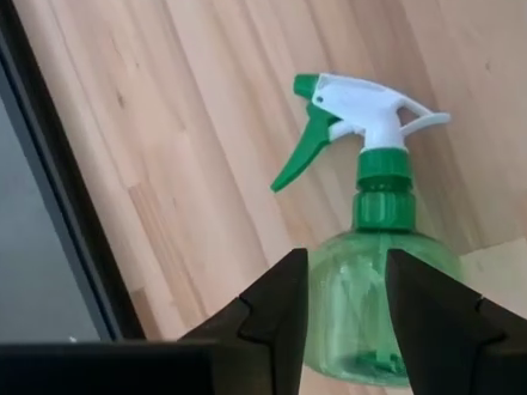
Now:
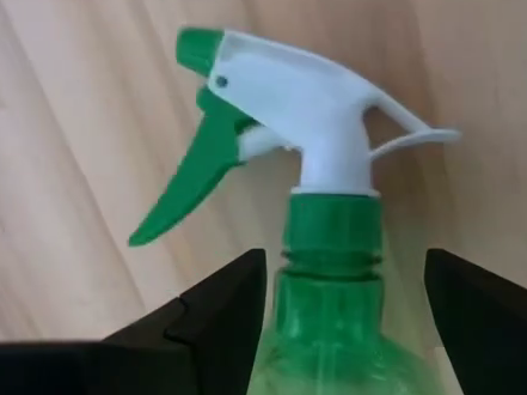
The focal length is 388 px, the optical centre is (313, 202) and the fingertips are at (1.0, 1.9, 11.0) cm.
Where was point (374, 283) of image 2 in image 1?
[410, 196]
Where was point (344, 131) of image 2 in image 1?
[387, 118]
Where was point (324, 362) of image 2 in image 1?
[384, 232]
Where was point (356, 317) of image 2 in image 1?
[401, 210]
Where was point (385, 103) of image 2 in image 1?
[408, 103]
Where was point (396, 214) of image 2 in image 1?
[419, 169]
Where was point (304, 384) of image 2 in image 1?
[372, 252]
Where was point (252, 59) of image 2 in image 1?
[335, 86]
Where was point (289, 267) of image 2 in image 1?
[360, 192]
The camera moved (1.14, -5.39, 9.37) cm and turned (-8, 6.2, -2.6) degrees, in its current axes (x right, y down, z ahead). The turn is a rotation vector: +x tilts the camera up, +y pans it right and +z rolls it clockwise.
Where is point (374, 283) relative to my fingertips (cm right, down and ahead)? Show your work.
Match in image 1: (410, 196)
Lens distortion: small
With the camera's turn undone = (410, 196) rotated by (8, -6.2, 2.6) degrees = (369, 145)
Shift in y = 145 - 283 = -138 px
Pixels from centre = 145 - 202 = -57 px
Depth = (focal length * move down - pixels from centre * move ahead) / shift = (388 * (-5.39) - (-57) * 9.37) / (-138) = (-2091.32 - (-534.09)) / (-138) = -1557.23 / (-138) = 11.3 cm
Right of the camera = (x - centre x) * depth / focal length = (374 - 313) * 11.3 / 388 = 1.8 cm
Down from the camera = (y - centre y) * depth / focal length = (283 - 202) * 11.3 / 388 = 2.4 cm
From the fingertips = (right, down, depth) - fingertips = (1.8, 2.4, 11.3) - (1.0, 1.9, 11.0) = (0.8, 0.5, 0.3) cm
Between the fingers? yes
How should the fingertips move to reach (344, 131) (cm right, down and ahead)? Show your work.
Match in image 1: (387, 118)
Lens distortion: small
With the camera's turn undone = (387, 118) rotated by (8, -6.2, 2.6) degrees = (351, 64)
Shift in y = 64 - 131 = -67 px
Pixels from centre = 64 - 202 = -138 px
Depth = (focal length * move down - pixels from centre * move ahead) / shift = (388 * (-5.39) - (-138) * 9.37) / (-67) = (-2091.32 - (-1293.06)) / (-67) = -798.26 / (-67) = 11.9 cm
Right of the camera = (x - centre x) * depth / focal length = (344 - 313) * 11.9 / 388 = 1.0 cm
Down from the camera = (y - centre y) * depth / focal length = (131 - 202) * 11.9 / 388 = -2.2 cm
From the fingertips = (right, down, depth) - fingertips = (1.0, -2.2, 11.9) - (1.0, 1.9, 11.0) = (0.0, -4.1, 0.9) cm
Between the fingers? no
